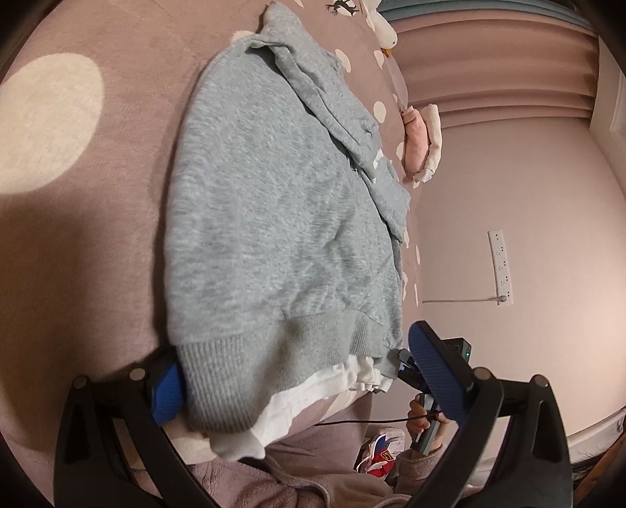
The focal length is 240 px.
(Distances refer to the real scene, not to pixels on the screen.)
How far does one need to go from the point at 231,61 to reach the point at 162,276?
0.485 feet

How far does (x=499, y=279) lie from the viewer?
970mm

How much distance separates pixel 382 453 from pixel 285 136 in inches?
51.02

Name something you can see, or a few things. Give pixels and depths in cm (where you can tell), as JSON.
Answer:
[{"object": "white under-hem", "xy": [313, 387], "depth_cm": 14.2}, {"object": "grey sweatshirt", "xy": [274, 203], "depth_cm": 14.8}, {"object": "pink dotted bedspread", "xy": [98, 235]}]

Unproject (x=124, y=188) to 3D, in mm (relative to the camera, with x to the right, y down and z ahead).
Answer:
(-75, -27, 71)

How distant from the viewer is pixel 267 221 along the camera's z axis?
0.140m

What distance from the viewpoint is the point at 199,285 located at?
0.304 ft

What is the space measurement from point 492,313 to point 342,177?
1186 mm

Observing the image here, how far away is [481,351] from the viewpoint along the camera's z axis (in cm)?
90.5

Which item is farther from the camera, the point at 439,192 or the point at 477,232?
the point at 439,192

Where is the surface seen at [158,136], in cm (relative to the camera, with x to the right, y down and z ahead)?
(-7.2, -5.5, 8.4)

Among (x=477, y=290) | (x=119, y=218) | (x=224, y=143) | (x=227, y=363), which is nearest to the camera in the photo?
(x=119, y=218)

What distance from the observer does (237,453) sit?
0.258 feet

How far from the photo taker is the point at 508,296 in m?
0.918

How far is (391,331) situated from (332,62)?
1.462ft

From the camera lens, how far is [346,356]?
17.7cm

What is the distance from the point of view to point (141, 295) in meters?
0.075

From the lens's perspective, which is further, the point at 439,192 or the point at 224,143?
the point at 439,192
